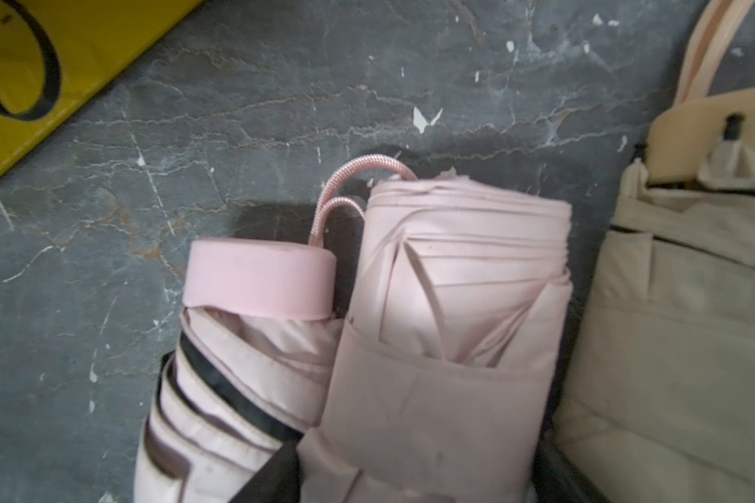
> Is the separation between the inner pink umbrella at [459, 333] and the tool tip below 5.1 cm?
Yep
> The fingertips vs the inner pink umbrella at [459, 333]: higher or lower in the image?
Lower
